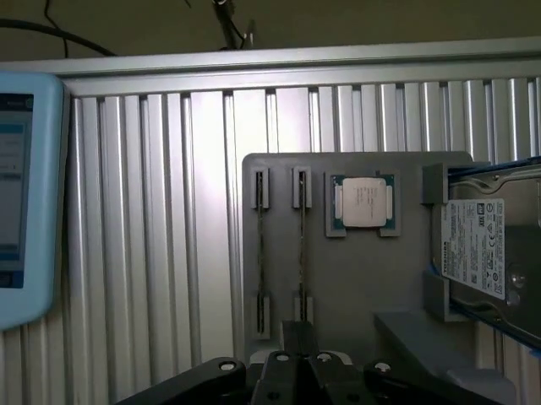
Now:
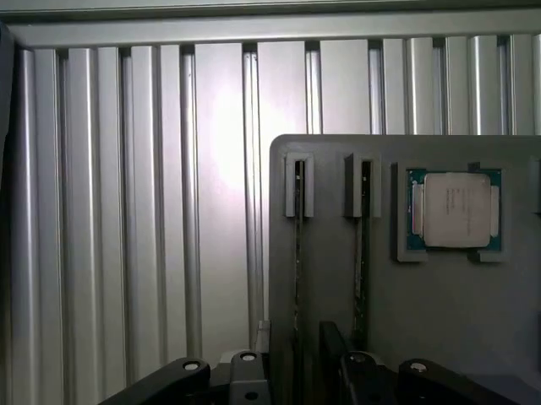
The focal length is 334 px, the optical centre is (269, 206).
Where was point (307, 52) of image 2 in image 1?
[267, 96]
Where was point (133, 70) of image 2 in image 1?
[148, 112]
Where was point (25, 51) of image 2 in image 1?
[76, 100]
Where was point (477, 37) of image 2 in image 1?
[382, 85]
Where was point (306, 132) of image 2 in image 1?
[266, 151]
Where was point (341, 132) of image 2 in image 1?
[287, 151]
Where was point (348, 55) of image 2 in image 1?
[295, 98]
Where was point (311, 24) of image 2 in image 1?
[269, 77]
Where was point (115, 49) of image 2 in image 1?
[136, 97]
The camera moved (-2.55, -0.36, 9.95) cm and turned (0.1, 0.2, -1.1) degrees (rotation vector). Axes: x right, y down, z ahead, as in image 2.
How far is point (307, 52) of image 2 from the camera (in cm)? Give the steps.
In image 1: (267, 96)
Lens distortion: small
Without the rotation = (267, 96) rotated by (-0.1, -0.2, 1.1) degrees = (268, 97)
Parallax in y = 97 - 52 = 45 px
Pixels from centre = 97 - 206 = -109 px
Depth = (focal length * move down - pixels from centre * move ahead) / parallax = (334 * (-0.36) - (-109) * 9.95) / 45 = (-120.24 - (-1084.55)) / 45 = 964.31 / 45 = 21.4 cm
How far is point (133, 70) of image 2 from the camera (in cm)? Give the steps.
In image 1: (148, 112)
Lens distortion: small
Without the rotation = (148, 112) rotated by (-0.1, -0.2, 1.1) degrees = (149, 110)
Parallax in y = 110 - 70 = 40 px
Pixels from centre = 110 - 206 = -96 px
Depth = (focal length * move down - pixels from centre * move ahead) / parallax = (334 * (-0.36) - (-96) * 9.95) / 40 = (-120.24 - (-955.2)) / 40 = 834.96 / 40 = 20.9 cm
